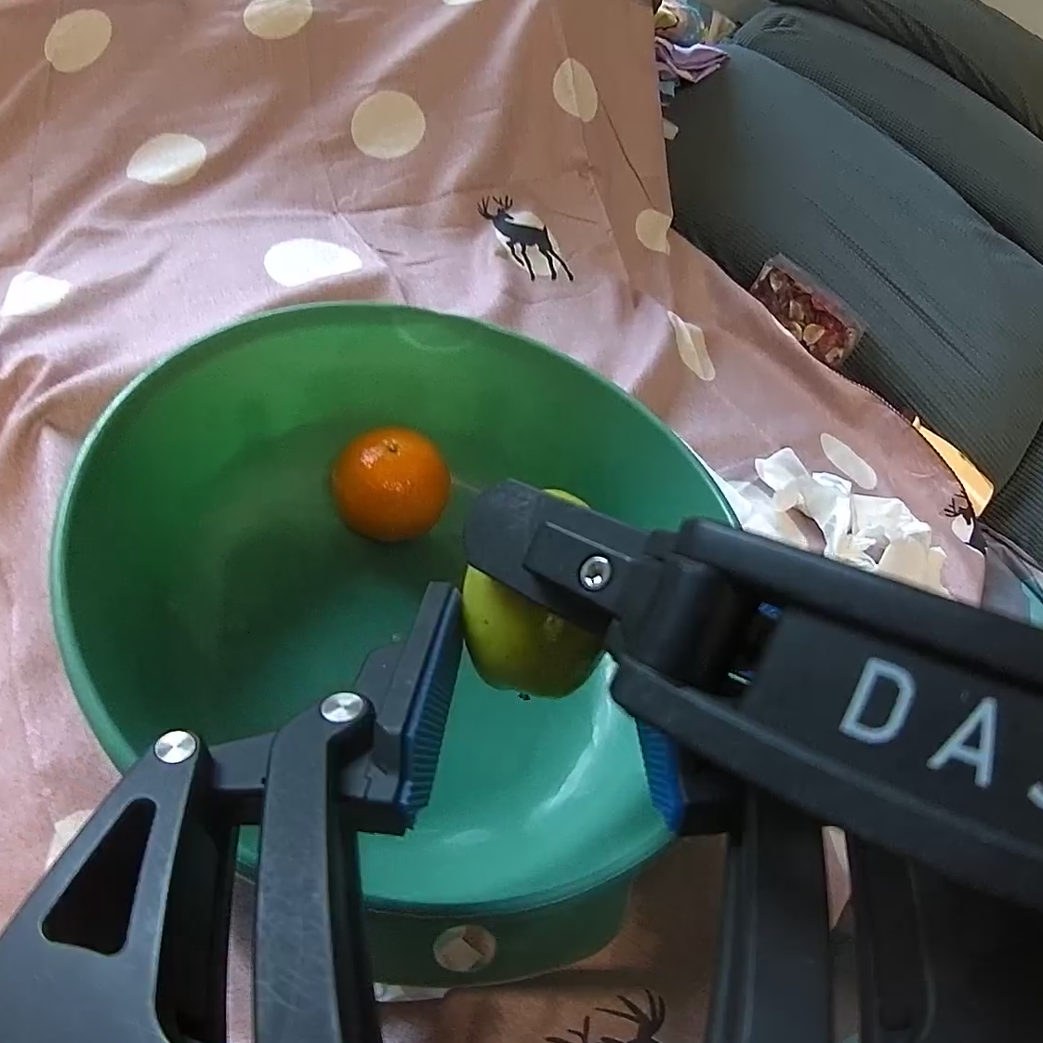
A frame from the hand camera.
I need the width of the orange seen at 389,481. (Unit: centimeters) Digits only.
4.4
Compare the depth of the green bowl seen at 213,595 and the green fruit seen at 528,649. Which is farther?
green bowl
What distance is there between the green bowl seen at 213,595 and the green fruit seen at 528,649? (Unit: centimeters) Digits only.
13.0
